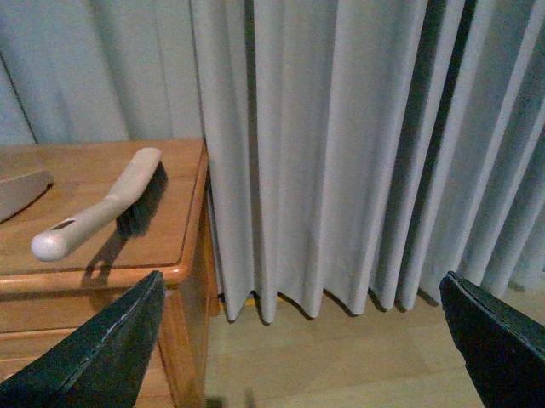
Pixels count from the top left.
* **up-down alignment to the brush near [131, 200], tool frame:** 12.5 cm down
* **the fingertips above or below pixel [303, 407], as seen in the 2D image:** above
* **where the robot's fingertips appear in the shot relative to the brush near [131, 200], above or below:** below
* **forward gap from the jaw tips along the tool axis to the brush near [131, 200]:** 27.9 cm
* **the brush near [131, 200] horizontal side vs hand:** left
